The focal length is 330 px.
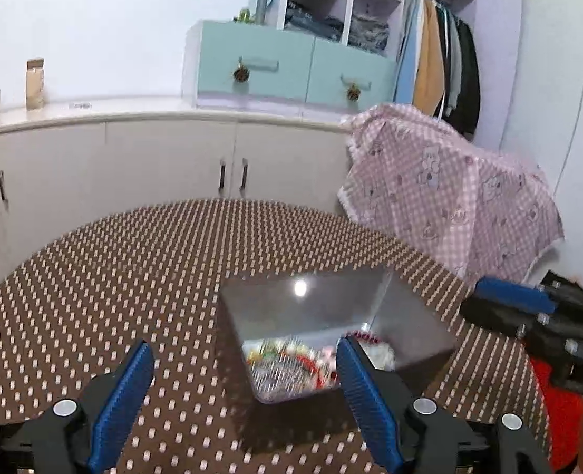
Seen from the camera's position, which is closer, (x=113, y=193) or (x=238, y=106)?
(x=113, y=193)

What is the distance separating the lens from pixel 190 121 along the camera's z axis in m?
0.849

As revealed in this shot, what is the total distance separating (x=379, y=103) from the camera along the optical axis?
3.770ft

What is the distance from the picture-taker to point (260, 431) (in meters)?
0.147

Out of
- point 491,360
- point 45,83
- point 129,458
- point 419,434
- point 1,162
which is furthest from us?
point 45,83

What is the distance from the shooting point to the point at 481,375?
0.254 m

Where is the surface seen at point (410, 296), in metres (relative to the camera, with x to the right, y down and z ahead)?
(0.092, 0.044, 0.237)

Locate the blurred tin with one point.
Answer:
(328, 313)

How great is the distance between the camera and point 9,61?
2.602 feet

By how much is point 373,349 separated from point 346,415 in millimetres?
91

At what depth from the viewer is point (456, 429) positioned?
0.065 meters

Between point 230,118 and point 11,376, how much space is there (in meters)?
0.865

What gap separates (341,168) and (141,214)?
2.781 ft

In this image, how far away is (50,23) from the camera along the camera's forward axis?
2.658 ft

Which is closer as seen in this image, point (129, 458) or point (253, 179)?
point (129, 458)

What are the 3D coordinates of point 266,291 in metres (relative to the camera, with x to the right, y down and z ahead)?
(-0.017, 0.037, 0.221)

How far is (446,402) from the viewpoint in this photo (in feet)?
0.728

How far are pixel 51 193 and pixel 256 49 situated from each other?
76.2cm
